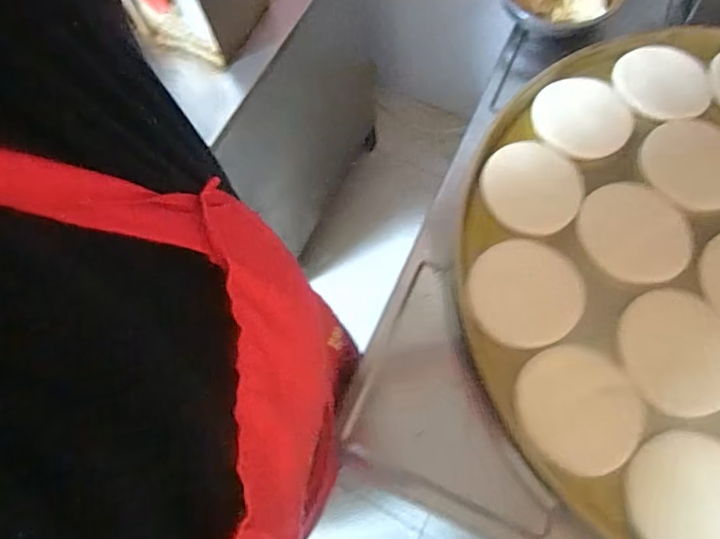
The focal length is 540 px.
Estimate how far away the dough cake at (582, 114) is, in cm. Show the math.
Edges: (530, 119), (635, 119)
True size ≈ 13.9 cm
Apparent size = 635 − 530 = 105 px
Depth = focal length × true size ÷ apparent size = 540 × 13.9 ÷ 105 = 71.5 cm
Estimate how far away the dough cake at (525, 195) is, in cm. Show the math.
Edges: (478, 188), (583, 188)
True size ≈ 13.4 cm
Apparent size = 583 − 478 = 105 px
Depth = focal length × true size ÷ apparent size = 540 × 13.4 ÷ 105 = 68.9 cm
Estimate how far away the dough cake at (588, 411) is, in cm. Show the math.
Edges: (580, 346), (580, 477)
True size ≈ 13.6 cm
Apparent size = 477 − 346 = 131 px
Depth = focal length × true size ÷ apparent size = 540 × 13.6 ÷ 131 = 56.1 cm
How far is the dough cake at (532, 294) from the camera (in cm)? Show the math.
Edges: (465, 294), (586, 294)
True size ≈ 13.8 cm
Apparent size = 586 − 465 = 121 px
Depth = focal length × true size ÷ apparent size = 540 × 13.8 ÷ 121 = 61.6 cm
